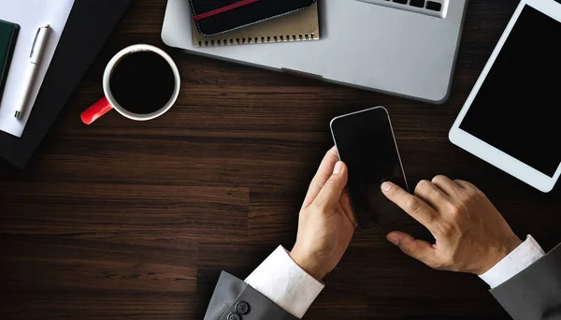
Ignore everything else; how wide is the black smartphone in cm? 6.4 cm.
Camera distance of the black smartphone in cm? 99.5 cm.
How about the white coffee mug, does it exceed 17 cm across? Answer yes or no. No.
